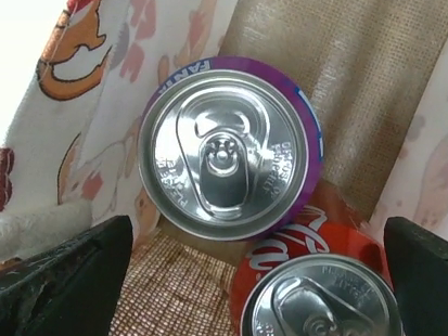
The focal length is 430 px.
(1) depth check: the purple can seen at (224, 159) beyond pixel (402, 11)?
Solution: Nope
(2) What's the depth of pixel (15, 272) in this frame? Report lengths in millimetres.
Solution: Pixel (15, 272) sits about 97mm away.
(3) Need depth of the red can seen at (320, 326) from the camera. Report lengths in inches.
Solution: Roughly 5.1in.
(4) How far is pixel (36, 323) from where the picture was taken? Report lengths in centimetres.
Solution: It's roughly 9.2cm from the lens.
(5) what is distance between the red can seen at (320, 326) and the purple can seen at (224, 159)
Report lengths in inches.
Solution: roughly 2.4in
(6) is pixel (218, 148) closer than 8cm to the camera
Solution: Nope
